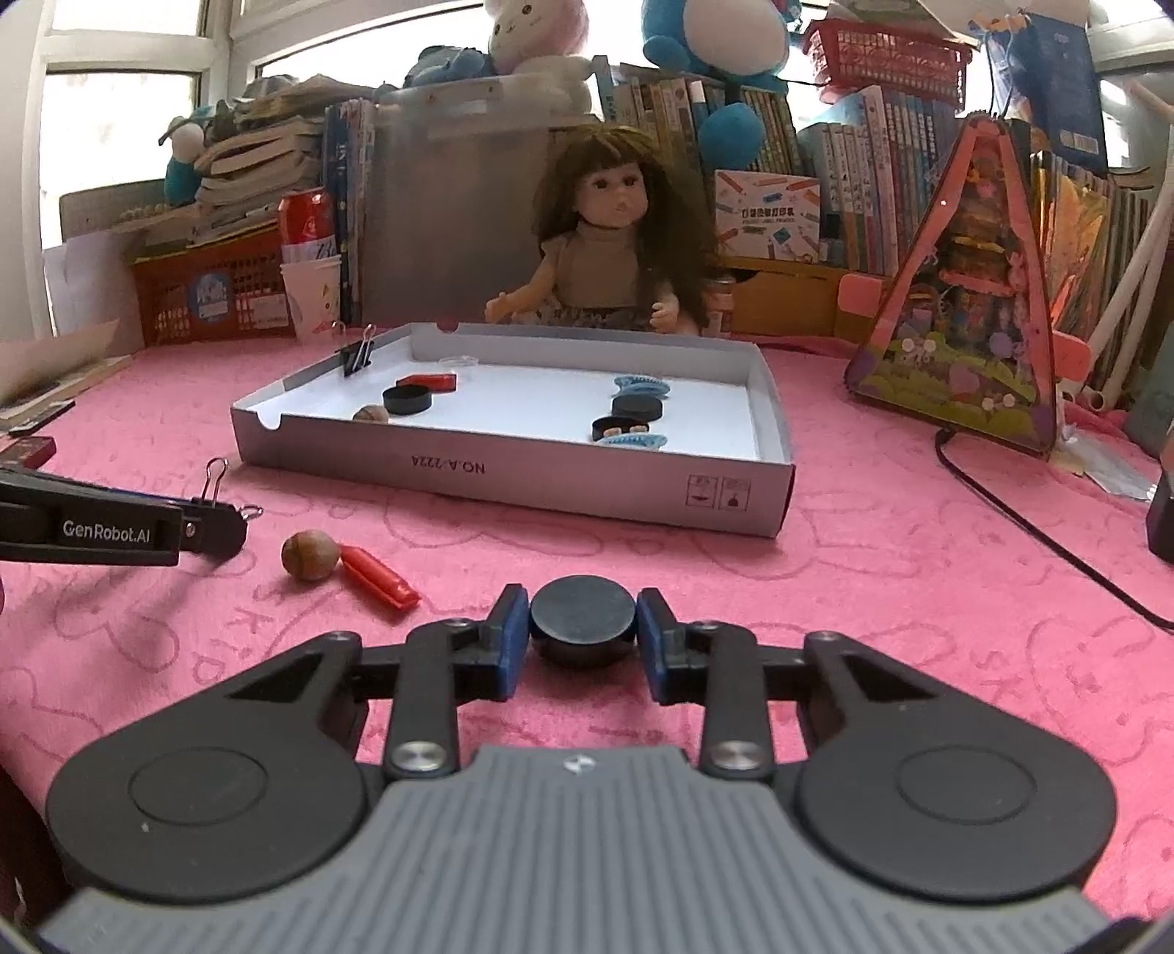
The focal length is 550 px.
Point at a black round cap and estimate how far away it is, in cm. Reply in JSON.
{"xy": [405, 398], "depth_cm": 34.7}
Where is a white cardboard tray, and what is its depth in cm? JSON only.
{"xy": [511, 439], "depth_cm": 23.3}
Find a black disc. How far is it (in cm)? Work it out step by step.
Position in the image: (580, 617)
Edges: (582, 575), (582, 668)
Size in pixels = 668 - 575 = 93 px
True size ≈ 2.7 cm
Distance = focal length · true size / size in pixels = 550 · 2.7 / 93 = 16.0 cm
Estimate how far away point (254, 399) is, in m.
0.29
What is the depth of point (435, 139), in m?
0.55
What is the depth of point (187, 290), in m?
0.64
